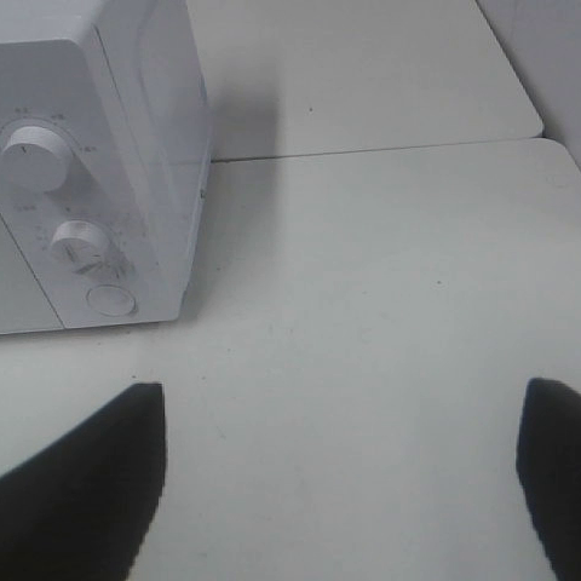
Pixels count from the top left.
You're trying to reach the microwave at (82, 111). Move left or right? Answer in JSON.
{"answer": "left"}

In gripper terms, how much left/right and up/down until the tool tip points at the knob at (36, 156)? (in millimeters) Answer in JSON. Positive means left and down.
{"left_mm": 175, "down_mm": -5}

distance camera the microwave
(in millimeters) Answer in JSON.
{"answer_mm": 361}

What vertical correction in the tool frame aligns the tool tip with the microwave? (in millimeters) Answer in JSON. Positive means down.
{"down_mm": -29}

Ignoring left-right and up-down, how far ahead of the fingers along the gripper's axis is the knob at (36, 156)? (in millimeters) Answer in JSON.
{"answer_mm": 262}

